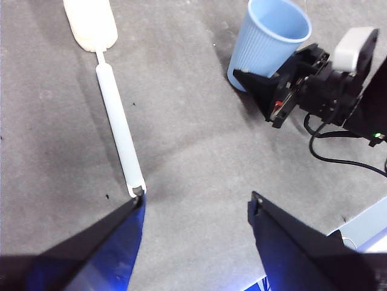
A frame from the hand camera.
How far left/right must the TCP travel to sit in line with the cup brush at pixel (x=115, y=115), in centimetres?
9.6 cm to the left.
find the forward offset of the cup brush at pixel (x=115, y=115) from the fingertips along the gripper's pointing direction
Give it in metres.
Approx. 0.203 m.
